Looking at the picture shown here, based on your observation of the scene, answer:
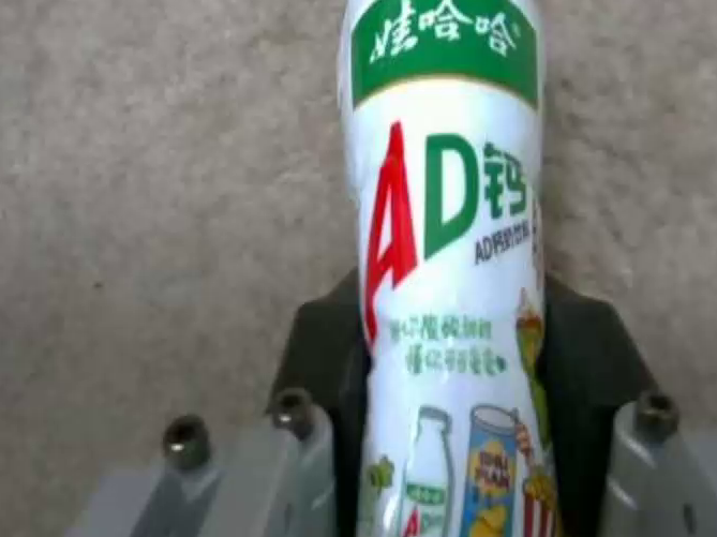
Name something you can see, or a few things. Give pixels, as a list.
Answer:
- bottle (445, 281)

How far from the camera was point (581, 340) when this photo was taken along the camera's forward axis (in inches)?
3.88

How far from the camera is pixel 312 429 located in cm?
8.6

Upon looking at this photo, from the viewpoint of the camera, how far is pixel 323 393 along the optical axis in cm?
9.4

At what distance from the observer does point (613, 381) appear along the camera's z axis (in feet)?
0.29
